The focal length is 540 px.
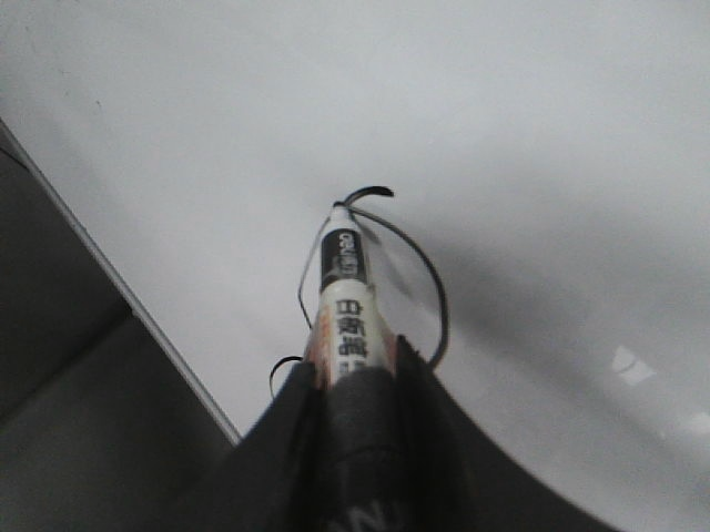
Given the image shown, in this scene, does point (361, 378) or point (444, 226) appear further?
point (444, 226)

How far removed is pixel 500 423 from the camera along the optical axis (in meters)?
0.180

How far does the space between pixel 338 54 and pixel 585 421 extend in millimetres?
131

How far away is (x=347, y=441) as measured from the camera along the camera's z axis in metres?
0.081

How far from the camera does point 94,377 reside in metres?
1.169

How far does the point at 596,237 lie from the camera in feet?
0.436

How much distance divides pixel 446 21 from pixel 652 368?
0.329 ft

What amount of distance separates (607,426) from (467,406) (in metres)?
0.049

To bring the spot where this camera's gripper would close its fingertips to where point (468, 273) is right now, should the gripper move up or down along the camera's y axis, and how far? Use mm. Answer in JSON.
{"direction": "up", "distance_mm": 26}

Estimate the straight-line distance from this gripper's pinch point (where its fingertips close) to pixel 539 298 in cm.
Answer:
6.3

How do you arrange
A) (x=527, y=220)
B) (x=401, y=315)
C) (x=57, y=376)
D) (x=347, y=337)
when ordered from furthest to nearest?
(x=57, y=376) → (x=401, y=315) → (x=527, y=220) → (x=347, y=337)

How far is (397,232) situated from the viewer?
18.2 cm

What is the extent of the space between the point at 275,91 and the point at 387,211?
6.3 centimetres

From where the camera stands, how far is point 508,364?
168 mm

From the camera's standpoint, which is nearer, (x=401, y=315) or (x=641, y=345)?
(x=641, y=345)

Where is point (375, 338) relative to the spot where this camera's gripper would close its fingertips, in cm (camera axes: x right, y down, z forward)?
(0.2, -1.3, 0.4)

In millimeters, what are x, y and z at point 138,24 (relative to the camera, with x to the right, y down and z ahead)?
(-99, -106, 256)

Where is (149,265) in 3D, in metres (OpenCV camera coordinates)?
(-0.138, 0.008, 0.374)

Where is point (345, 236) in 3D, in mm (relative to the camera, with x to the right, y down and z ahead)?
(-2, -5, 165)

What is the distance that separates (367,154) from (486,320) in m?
0.065

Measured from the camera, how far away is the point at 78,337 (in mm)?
1175

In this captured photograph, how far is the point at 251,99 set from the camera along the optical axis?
0.703 feet

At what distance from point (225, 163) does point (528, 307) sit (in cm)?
15.3

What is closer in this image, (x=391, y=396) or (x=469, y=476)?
(x=469, y=476)

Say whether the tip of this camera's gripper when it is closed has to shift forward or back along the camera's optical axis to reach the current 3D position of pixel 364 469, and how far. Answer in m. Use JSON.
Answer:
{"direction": "back", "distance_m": 0.042}

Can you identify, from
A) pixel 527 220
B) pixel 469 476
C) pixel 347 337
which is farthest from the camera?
pixel 527 220

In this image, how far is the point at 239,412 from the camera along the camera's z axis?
14.00 inches
